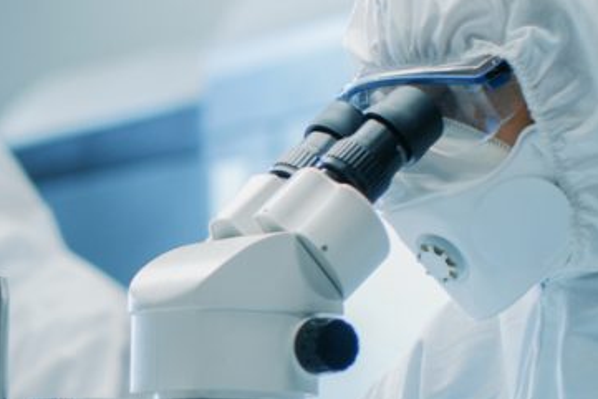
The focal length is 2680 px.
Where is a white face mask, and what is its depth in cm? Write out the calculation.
Pixel: (482, 217)
Endpoints: (421, 159), (545, 278)
Size in pixels = √((545 - 421)² + (278 - 159)²) = 172 px
Real size ≈ 11.3 cm
Distance = focal length × real size / size in pixels = 2680 × 11.3 / 172 = 176.1 cm
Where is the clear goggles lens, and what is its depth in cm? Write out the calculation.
Pixel: (451, 91)
Endpoints: (347, 85), (522, 96)
Size in pixels = √((522 - 347)² + (96 - 85)²) = 175 px
Real size ≈ 11.4 cm
Distance = focal length × real size / size in pixels = 2680 × 11.4 / 175 = 174.6 cm
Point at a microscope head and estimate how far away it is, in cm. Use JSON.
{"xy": [269, 313], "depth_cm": 156.6}
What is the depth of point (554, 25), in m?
1.744
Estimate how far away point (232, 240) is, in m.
1.575
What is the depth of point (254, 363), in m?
1.564
